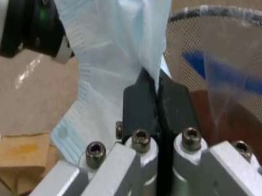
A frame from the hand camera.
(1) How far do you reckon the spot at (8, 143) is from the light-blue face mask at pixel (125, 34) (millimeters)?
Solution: Around 567 mm
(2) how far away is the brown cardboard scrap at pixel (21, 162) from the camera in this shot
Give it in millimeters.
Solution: Around 559 mm
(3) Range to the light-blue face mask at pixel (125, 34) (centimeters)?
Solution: Around 13.2 cm
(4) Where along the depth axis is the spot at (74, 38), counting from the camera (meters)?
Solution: Around 0.155 m
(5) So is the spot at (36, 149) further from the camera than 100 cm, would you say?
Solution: No
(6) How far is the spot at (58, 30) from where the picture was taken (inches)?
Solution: Around 8.4 in
